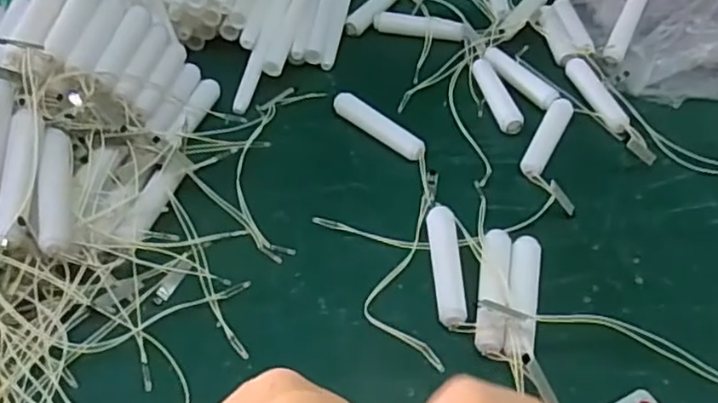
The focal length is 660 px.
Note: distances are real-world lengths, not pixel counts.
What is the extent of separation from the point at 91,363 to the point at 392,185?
23.9 centimetres

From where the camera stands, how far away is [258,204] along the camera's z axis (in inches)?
19.19

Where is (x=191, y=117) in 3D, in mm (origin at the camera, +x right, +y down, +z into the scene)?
(-135, -68, 539)

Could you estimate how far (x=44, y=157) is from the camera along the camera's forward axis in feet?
1.417

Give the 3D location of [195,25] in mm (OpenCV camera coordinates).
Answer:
(-151, -163, 616)

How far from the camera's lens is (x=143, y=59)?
1.699ft

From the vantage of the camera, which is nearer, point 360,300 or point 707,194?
point 360,300

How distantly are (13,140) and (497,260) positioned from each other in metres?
0.321

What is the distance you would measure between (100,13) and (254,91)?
13.4cm

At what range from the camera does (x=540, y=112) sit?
557mm

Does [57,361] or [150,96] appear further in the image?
[150,96]

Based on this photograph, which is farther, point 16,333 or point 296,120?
point 296,120

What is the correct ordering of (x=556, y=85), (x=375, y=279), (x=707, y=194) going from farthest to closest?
1. (x=556, y=85)
2. (x=707, y=194)
3. (x=375, y=279)

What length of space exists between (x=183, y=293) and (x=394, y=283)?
0.137 meters

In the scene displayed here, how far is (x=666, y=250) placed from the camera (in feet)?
1.530

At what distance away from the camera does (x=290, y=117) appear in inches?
22.10

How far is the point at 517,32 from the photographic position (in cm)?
64.6

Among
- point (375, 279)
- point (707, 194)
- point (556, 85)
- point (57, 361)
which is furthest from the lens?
point (556, 85)

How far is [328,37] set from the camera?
623 mm

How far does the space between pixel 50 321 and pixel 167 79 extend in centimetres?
21.4

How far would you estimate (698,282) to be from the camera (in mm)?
446

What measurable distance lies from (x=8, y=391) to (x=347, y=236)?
0.224m

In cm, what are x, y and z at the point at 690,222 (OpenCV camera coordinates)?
(24.6, 1.6, 48.7)
